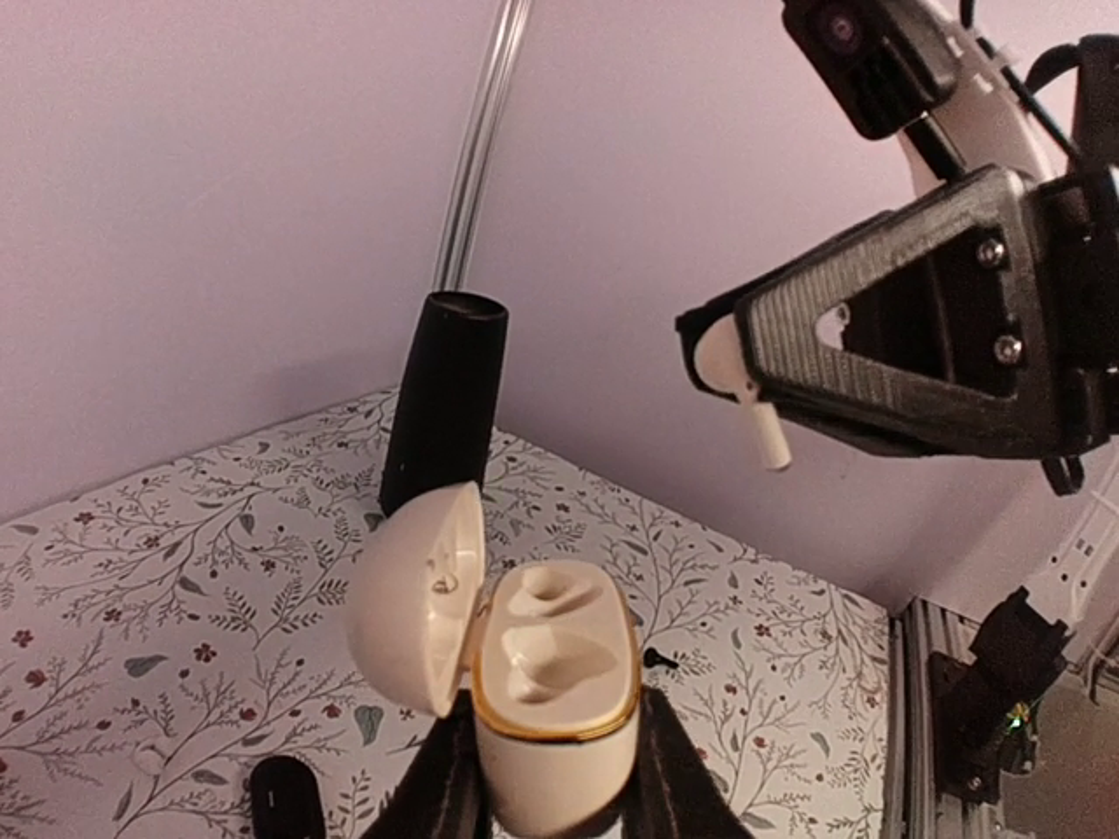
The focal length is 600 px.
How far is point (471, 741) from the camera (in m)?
0.07
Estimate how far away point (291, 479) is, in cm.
55.5
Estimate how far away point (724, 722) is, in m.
0.40
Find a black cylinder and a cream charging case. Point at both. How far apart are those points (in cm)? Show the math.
Black cylinder: pixel (457, 357), depth ≈ 47.2 cm
Cream charging case: pixel (549, 656), depth ≈ 7.7 cm
Difference across the image ≈ 10.9 cm
Depth difference = 47.2 - 7.7 = 39.5 cm
Distance = √(difference across the image² + depth difference²) = √(10.9² + 39.5²) = 41.0 cm
